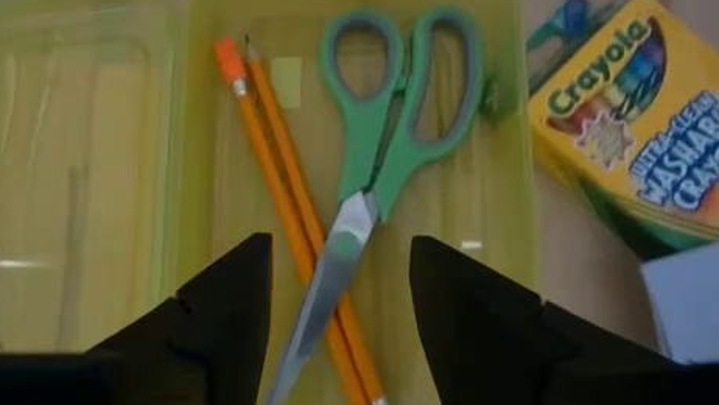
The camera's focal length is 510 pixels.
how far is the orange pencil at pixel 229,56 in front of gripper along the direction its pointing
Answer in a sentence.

The along-axis distance from the fingertips to the orange pencil at pixel 229,56 works out to 0.142 meters.

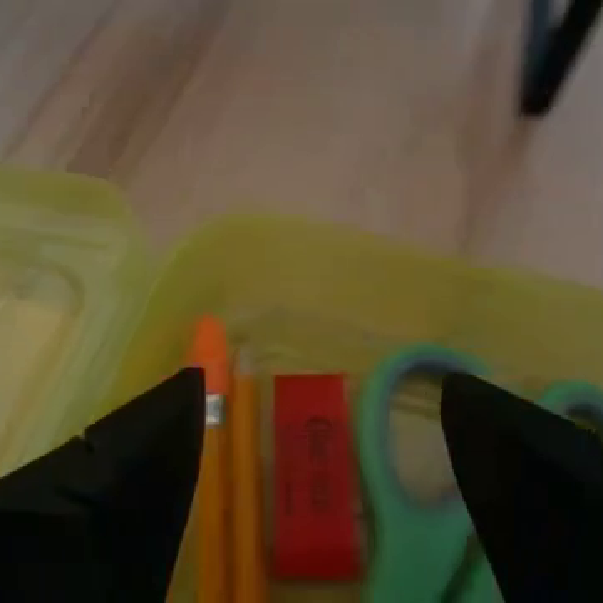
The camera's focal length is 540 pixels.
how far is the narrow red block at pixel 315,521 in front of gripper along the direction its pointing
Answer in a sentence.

The along-axis distance from the fingertips to the narrow red block works out to 0.007 meters.

